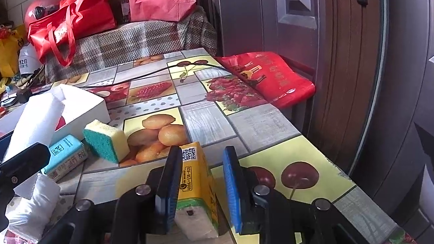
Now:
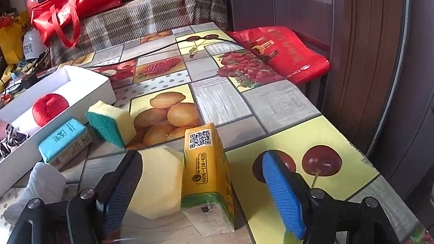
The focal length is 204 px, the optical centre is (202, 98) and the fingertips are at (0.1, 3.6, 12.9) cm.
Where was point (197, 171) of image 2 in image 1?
[183, 181]
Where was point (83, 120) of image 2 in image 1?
[80, 137]
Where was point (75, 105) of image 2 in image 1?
[71, 122]
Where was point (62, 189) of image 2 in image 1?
[59, 198]
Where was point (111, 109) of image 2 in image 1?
[107, 128]
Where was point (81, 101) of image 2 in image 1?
[78, 119]
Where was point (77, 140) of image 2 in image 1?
[74, 155]
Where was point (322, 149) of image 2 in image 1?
[301, 165]
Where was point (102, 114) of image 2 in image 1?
[98, 132]
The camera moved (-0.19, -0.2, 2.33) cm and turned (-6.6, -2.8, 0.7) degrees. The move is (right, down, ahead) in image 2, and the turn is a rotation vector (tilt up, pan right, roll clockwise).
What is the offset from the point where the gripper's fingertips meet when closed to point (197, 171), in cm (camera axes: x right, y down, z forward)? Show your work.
Same point in image 1: (183, 181)
Lens distortion: too large to triangulate
Depth by eye ≈ 12.0 cm
Right of the camera ≈ -0.3 cm
Down from the camera ≈ 4.5 cm
From the fingertips = (right, down, depth) − fingertips = (-0.3, 4.5, 12.0) − (0.1, 3.6, 12.9) = (-0.4, 0.9, -0.9) cm
Between the fingers? yes
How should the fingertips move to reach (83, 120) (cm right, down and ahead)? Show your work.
Same point in image 1: (80, 137)
Lens distortion: too large to triangulate
Depth by eye ≈ 27.0 cm
Right of the camera ≈ -18.0 cm
Down from the camera ≈ 3.3 cm
From the fingertips = (right, down, depth) − fingertips = (-18.0, 3.3, 27.0) − (0.1, 3.6, 12.9) = (-18.1, -0.3, 14.1) cm
Between the fingers? no
